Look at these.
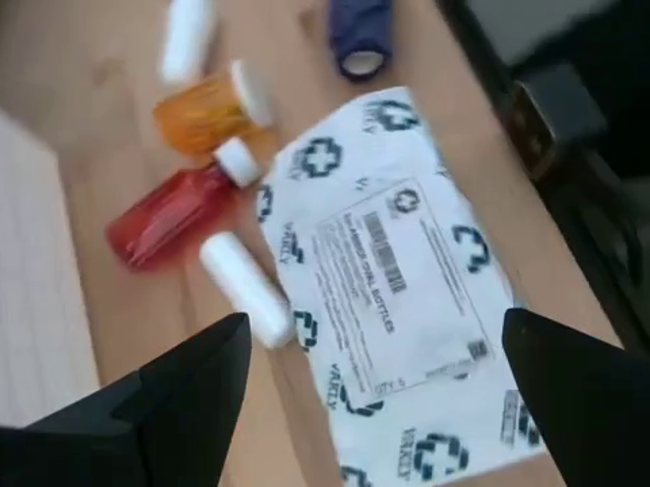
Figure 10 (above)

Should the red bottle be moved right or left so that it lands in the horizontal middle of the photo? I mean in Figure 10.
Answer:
Right
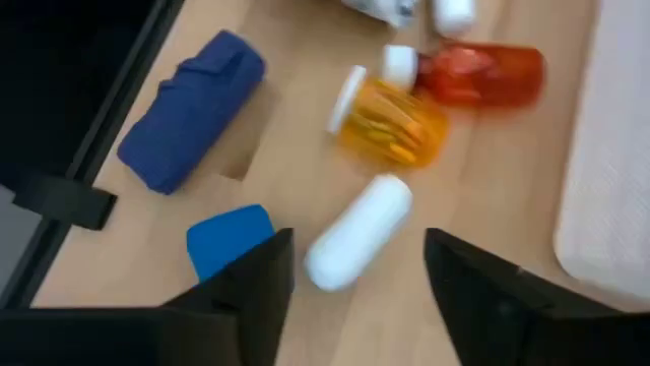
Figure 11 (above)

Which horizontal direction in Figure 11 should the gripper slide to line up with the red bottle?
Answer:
Right
